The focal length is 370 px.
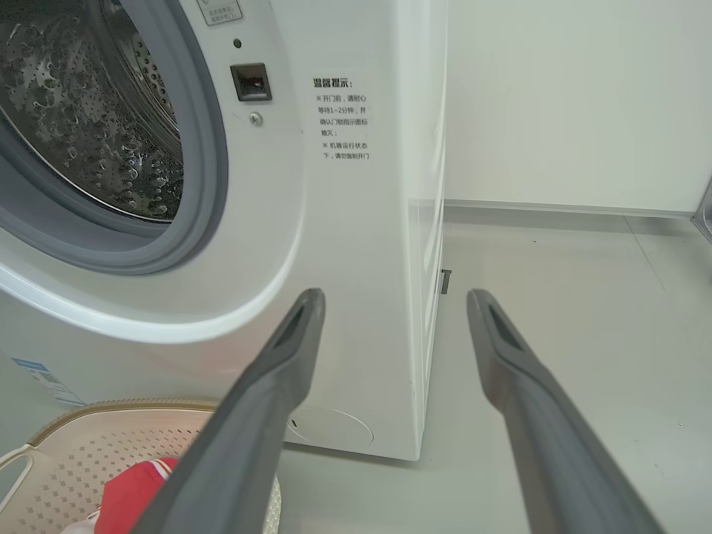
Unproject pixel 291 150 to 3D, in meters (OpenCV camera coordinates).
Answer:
(-0.042, -0.078, 0.251)

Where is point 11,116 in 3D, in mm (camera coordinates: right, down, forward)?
(-366, -159, 405)

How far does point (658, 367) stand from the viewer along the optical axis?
549mm

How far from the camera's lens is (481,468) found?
0.463 meters

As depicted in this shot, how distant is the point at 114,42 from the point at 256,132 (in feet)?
1.864

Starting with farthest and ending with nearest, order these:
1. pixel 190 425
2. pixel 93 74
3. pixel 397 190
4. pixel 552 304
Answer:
pixel 552 304, pixel 93 74, pixel 190 425, pixel 397 190

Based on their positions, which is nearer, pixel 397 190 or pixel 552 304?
pixel 397 190

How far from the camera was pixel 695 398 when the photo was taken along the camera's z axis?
497 millimetres

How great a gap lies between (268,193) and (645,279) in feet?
2.643

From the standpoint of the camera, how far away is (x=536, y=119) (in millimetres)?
734

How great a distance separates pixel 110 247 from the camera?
36.7 centimetres

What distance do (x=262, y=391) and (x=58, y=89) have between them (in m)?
0.674

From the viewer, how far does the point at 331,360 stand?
354 millimetres

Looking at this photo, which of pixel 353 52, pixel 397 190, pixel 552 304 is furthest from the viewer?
pixel 552 304

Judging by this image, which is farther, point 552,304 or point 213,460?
point 552,304

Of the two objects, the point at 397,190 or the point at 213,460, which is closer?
the point at 213,460

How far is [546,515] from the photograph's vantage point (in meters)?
0.059

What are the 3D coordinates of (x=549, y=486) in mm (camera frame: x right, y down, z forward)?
(35, 39, 60)

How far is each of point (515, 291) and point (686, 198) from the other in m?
0.432

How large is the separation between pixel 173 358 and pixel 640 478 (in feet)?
1.947

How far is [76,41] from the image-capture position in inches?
22.57

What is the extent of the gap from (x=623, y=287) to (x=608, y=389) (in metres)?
0.278

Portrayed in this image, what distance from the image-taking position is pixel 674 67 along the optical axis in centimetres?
61.5
